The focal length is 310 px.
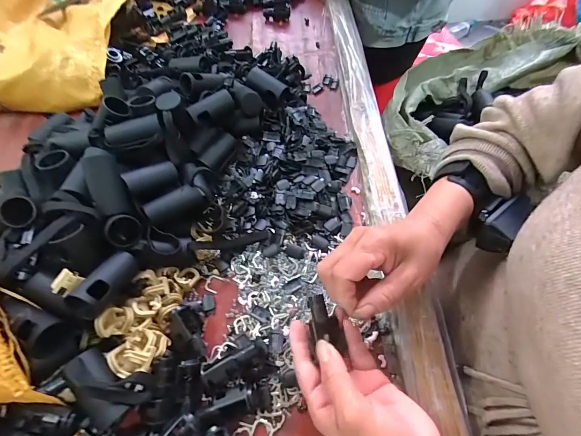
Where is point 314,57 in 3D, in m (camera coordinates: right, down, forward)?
(0.043, -0.294, 0.560)

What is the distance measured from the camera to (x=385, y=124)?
18.33 inches

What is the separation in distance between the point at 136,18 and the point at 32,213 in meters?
0.471

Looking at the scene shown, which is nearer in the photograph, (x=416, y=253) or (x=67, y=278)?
(x=416, y=253)

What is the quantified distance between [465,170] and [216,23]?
0.544 metres

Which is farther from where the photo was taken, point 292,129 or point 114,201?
point 292,129

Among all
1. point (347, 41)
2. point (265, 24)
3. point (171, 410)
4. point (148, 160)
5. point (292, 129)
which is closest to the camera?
point (171, 410)

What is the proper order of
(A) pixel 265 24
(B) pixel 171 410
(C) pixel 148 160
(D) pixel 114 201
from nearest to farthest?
1. (B) pixel 171 410
2. (D) pixel 114 201
3. (C) pixel 148 160
4. (A) pixel 265 24

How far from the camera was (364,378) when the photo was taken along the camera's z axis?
23.9 cm

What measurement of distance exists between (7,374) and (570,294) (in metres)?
0.382

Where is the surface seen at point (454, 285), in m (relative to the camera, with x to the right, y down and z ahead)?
(0.186, 0.077, 0.346)

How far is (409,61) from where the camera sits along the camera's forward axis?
74.1 centimetres

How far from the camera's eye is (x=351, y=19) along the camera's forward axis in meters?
0.604

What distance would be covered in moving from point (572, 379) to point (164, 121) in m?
0.408

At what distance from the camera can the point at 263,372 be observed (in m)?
0.287

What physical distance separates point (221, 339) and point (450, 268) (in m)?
0.285

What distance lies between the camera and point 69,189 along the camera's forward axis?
1.009 ft

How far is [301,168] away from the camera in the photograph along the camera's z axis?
39.8 cm

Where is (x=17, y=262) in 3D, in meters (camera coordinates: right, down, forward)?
(-0.238, 0.039, 0.266)

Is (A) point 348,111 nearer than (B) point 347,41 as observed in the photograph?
Yes

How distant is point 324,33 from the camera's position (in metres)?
0.594

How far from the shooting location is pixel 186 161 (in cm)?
40.1

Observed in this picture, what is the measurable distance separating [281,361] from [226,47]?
51.6cm
